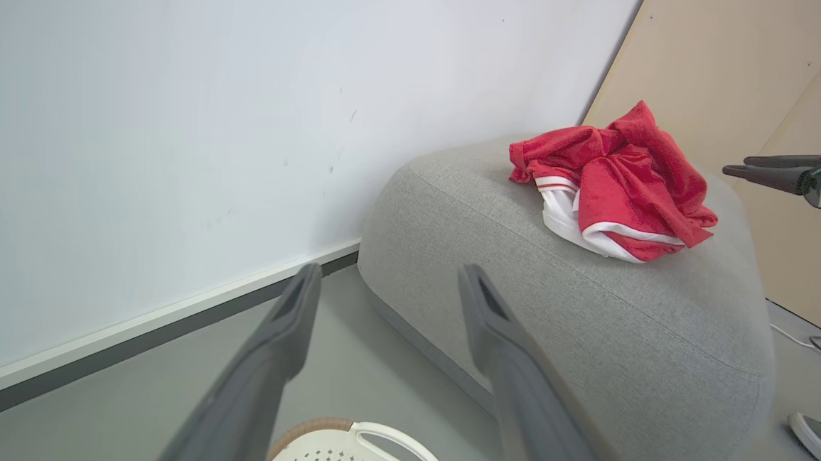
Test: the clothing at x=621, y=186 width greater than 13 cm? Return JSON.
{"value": true}

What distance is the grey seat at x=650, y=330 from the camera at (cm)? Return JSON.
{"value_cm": 36.4}

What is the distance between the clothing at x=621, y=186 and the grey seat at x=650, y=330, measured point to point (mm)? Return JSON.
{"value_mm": 167}

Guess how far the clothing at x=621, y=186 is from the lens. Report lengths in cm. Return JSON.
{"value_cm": 39.8}

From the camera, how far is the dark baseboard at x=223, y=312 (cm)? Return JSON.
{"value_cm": 58.3}

